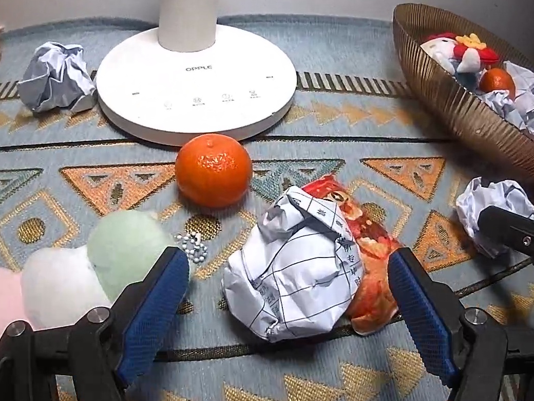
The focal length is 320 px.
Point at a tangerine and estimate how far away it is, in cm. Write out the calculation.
Position in the image: (214, 168)
Endpoints: (175, 161), (250, 180)
Size in pixels = sqrt((250 - 175)^2 + (180 - 161)^2) = 77 px
Actual size ≈ 3.9 cm
Distance = focal length * actual size / size in pixels = 320 * 3.9 / 77 = 16.2 cm
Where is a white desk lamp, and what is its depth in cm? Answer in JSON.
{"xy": [180, 80], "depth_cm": 21.0}
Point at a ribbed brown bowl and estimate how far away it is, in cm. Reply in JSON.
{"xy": [465, 115], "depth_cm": 19.4}
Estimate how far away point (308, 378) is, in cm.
11.7
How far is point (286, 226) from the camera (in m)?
0.118
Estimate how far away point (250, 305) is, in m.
0.109
